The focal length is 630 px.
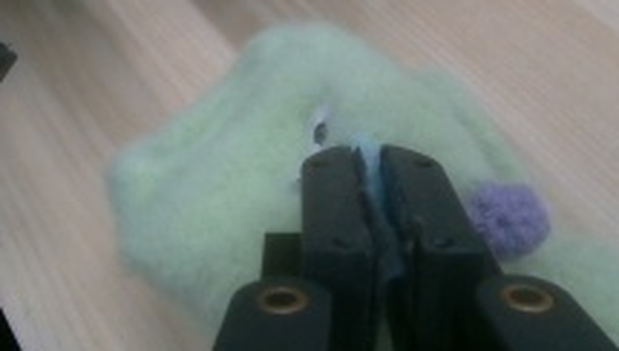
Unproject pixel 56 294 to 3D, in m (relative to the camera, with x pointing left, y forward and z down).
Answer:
(0.068, 0.169, 0.032)

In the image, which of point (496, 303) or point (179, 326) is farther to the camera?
point (179, 326)

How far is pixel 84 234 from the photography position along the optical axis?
0.176 meters

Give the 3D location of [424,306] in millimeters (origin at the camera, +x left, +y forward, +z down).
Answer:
(-13, 74, 15)

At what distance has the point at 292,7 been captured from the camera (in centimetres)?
20.6

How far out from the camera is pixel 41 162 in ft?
0.619

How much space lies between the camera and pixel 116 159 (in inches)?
7.05

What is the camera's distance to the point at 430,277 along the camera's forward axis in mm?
74

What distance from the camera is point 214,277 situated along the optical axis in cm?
14.0

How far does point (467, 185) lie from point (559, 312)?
88mm

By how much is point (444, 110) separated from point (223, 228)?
0.070 m

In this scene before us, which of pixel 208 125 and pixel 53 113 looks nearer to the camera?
pixel 208 125

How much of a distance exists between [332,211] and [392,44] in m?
0.123

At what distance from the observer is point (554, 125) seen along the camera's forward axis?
176mm

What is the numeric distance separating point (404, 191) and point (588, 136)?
108 mm

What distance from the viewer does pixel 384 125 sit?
0.527ft

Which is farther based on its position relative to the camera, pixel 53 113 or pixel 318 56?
pixel 53 113

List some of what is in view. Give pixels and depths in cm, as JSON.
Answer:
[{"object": "green plush toy", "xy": [274, 139], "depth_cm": 16.1}]
